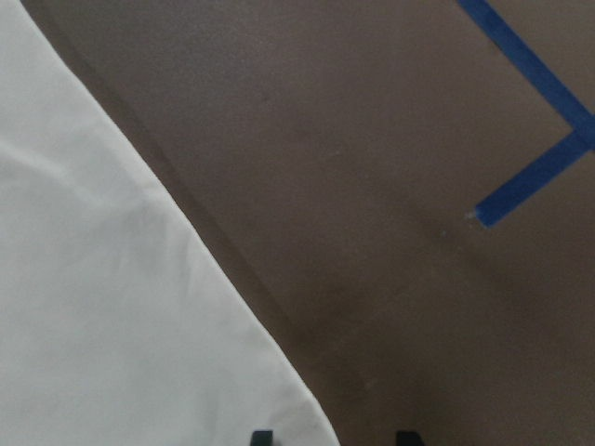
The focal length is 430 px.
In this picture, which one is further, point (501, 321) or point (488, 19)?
point (488, 19)

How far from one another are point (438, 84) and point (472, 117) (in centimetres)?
2.0

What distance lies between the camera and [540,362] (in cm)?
15.8

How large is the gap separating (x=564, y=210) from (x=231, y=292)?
5.27 inches

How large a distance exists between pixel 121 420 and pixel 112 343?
0.029 metres

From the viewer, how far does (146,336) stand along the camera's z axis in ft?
0.546

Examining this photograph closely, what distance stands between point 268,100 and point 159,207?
64mm

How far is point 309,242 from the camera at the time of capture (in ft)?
0.562

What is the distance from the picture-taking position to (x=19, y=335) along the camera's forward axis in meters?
0.170

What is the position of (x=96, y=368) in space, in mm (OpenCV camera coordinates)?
(-78, 57, 166)

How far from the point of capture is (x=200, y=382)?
0.162 metres

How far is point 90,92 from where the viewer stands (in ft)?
0.620

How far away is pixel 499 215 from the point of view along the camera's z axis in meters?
0.169

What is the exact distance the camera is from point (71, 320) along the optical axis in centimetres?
17.0

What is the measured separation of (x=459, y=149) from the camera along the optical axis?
175 mm

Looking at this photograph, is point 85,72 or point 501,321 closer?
point 501,321

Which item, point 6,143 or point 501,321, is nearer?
point 501,321

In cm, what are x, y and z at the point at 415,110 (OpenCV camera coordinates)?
(4.8, -4.6, 17.9)

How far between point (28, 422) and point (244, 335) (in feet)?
0.295

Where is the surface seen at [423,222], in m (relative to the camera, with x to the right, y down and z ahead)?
(0.049, 0.000, 0.170)

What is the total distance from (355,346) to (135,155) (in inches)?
4.64
